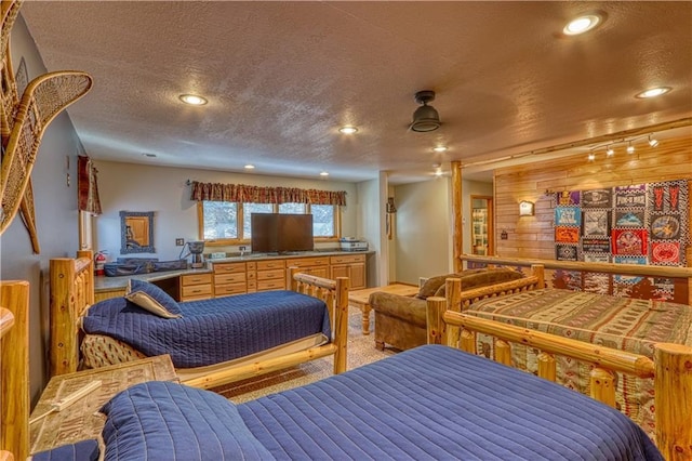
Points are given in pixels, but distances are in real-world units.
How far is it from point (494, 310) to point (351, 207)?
4.89m

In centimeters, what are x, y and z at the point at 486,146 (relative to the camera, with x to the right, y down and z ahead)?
(181, -108, 413)

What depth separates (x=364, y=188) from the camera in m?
6.97

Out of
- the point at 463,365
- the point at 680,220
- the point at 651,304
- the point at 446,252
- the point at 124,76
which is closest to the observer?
the point at 463,365

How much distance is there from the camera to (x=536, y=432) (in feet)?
3.42

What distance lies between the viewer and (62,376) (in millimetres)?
1709

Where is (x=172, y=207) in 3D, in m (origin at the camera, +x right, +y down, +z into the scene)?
(-2.81, -0.38, 5.19)

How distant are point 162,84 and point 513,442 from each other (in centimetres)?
276

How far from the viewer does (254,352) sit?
262 centimetres

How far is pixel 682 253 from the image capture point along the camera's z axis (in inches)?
157

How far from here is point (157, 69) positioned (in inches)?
79.7

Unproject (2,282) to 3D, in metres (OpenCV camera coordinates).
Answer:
(-0.95, 0.15, 0.89)

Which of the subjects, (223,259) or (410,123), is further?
(223,259)

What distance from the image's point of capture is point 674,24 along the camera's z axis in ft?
5.38

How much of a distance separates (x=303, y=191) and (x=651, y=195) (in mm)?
5355

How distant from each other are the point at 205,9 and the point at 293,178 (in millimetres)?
4902

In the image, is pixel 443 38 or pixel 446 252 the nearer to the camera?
pixel 443 38

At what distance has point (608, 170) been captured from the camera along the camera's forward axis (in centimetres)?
464

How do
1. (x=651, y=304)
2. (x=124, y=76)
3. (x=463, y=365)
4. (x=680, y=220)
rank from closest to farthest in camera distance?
(x=463, y=365)
(x=124, y=76)
(x=651, y=304)
(x=680, y=220)

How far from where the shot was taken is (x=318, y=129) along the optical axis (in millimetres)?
3303

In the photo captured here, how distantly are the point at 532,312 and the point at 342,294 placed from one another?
153cm

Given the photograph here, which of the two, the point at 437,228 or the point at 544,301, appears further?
the point at 437,228

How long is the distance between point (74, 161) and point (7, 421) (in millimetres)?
2847
